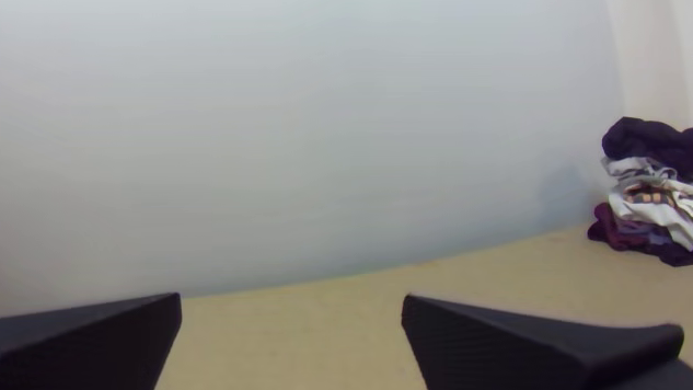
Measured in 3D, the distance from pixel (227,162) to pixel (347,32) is 29.3 cm.
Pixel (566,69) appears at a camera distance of 80.4 cm.
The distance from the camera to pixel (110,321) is 6.5 cm.
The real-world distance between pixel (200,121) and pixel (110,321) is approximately 50.8 cm.
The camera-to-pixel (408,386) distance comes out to 28.7 cm.
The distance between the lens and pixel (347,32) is 59.3 cm.
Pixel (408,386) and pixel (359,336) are 9.4 cm apart.
